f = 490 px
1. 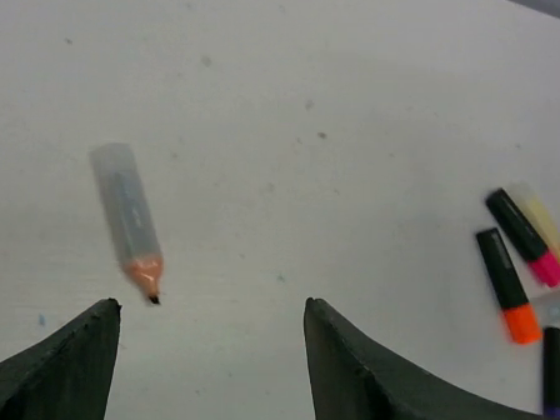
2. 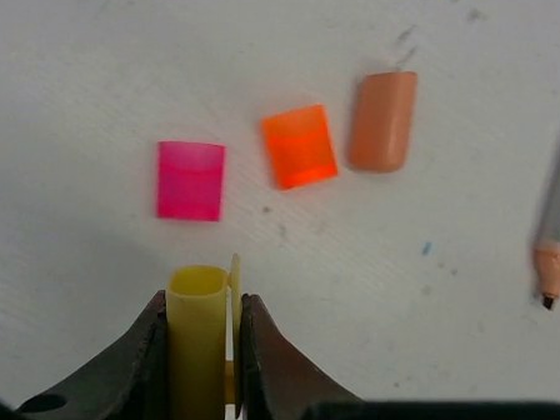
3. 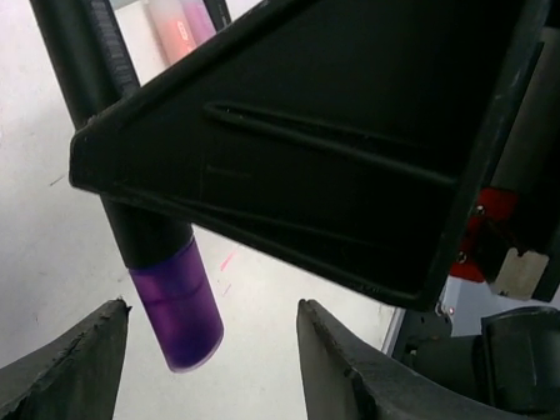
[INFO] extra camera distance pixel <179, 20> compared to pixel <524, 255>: 8.8 inches
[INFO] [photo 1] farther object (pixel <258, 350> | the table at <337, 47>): the table at <337, 47>
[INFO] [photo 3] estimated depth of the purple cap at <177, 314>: 4.8 inches
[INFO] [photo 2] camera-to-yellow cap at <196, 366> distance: 4.3 inches
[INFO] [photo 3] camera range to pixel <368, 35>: 3.5 inches
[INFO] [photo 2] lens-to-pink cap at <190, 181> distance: 7.4 inches
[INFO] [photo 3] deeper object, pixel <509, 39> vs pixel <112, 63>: pixel <112, 63>
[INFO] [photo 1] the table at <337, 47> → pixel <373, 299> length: 8.5 inches
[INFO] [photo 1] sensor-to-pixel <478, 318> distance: 16.9 inches
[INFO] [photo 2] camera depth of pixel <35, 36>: 7.3 inches
